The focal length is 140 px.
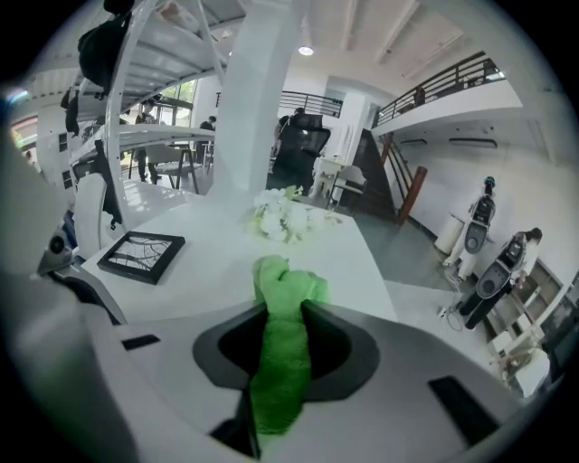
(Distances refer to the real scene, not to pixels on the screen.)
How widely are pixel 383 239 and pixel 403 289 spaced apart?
33.62 inches

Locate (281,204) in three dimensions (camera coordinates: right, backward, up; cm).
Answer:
(-2.2, -28.8, 5.9)

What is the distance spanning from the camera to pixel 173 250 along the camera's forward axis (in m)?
0.199

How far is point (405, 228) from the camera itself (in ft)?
7.969

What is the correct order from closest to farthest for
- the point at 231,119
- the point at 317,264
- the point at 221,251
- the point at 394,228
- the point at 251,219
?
the point at 221,251 → the point at 317,264 → the point at 251,219 → the point at 231,119 → the point at 394,228

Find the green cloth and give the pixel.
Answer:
(282, 363)

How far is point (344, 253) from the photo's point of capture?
1.065 feet

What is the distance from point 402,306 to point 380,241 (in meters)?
0.828

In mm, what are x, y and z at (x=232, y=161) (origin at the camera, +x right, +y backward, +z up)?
(-276, -562, 329)

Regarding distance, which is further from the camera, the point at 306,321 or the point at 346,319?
the point at 306,321

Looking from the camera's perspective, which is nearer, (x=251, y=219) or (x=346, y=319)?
(x=346, y=319)

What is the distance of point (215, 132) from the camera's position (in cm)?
50.4

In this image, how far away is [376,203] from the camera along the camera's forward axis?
102.22 inches

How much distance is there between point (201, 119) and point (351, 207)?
6735 mm

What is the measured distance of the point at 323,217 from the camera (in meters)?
0.330

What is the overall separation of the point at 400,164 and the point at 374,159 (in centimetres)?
76.7

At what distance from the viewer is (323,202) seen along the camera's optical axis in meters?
2.520

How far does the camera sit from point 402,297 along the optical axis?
0.997 meters
